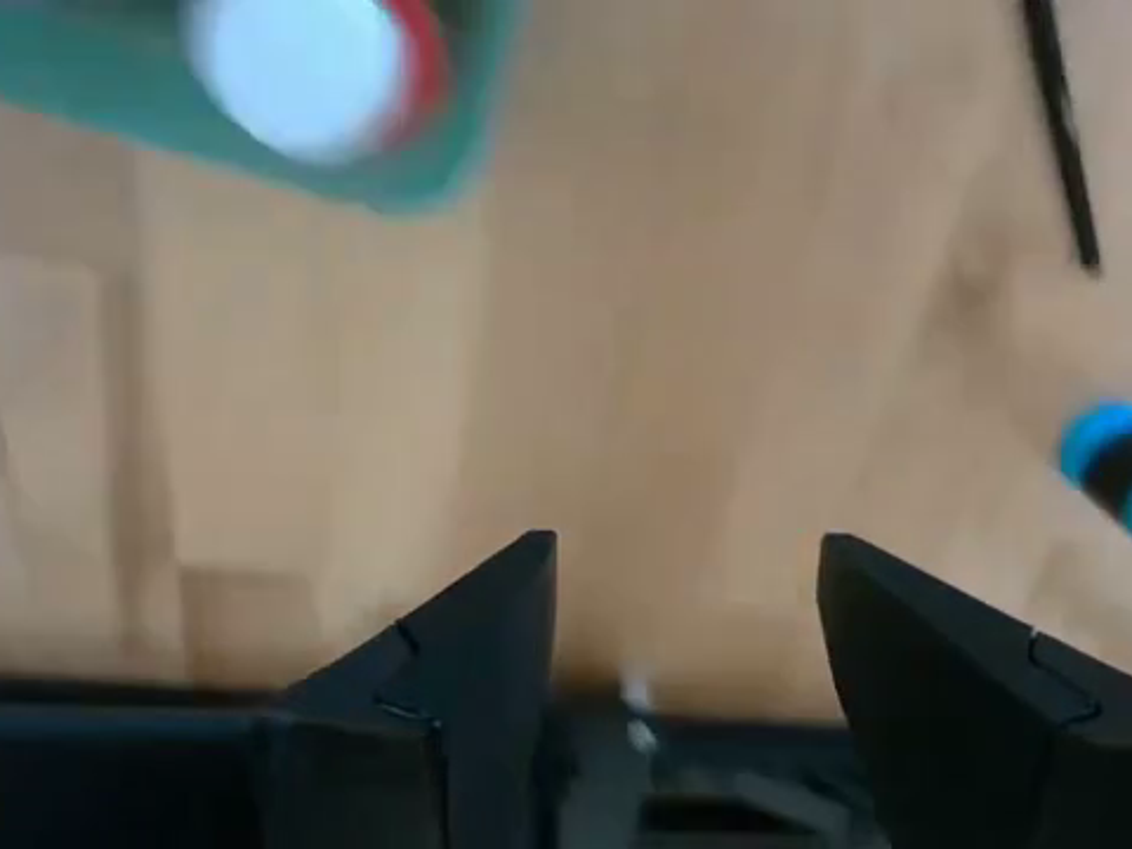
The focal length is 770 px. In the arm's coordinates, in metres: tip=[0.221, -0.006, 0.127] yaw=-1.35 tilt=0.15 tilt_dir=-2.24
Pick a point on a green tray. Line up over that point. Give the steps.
Green tray: at (76, 60)
Going straight down, the gripper lands at: (606, 291)
Gap right in the image ≈ -0.134 m
Gap up in the image ≈ 0.066 m
Image right, in the arm's axes = (cos(yaw), sin(yaw)) = (cos(-1.35), sin(-1.35)) = (0.219, -0.976)
Image up, in the arm's axes = (-sin(yaw), cos(yaw)) = (0.976, 0.219)
Move = gap right × image right + gap up × image up = -0.134 × (0.219, -0.976) + 0.066 × (0.976, 0.219) = (0.035, 0.145) m
Goal = tip + move = (0.221, -0.006) + (0.035, 0.145) = (0.256, 0.139) m
Distance to move = √(0.035² + 0.145²) = 0.149 m
Lined up already (within 0.02 m)? 0.149 ≥ 0.02, so no
